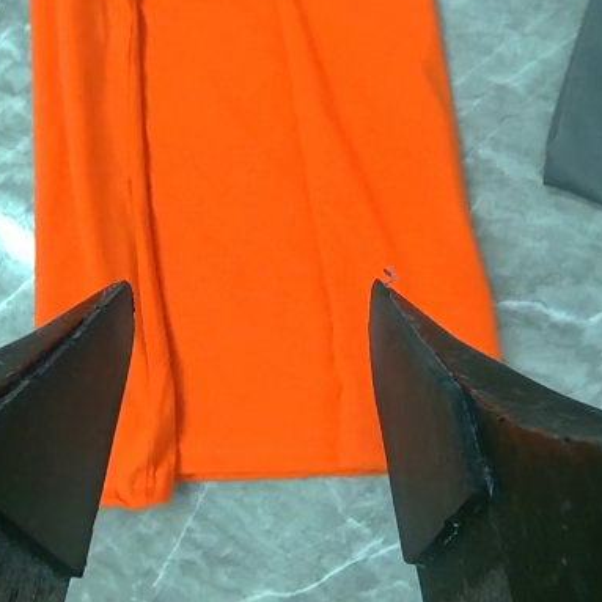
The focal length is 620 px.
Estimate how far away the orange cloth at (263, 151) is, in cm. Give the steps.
Real size ≈ 24.4 cm
Opposite edges: (36, 185), (454, 123)
Size in pixels = √((454 − 36)² + (185 − 123)²) = 423 px
Depth = focal length × real size ÷ size in pixels = 620 × 24.4 ÷ 423 = 35.8 cm
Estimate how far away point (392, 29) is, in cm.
33.4
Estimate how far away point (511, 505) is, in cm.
6.1
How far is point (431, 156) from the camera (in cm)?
32.0
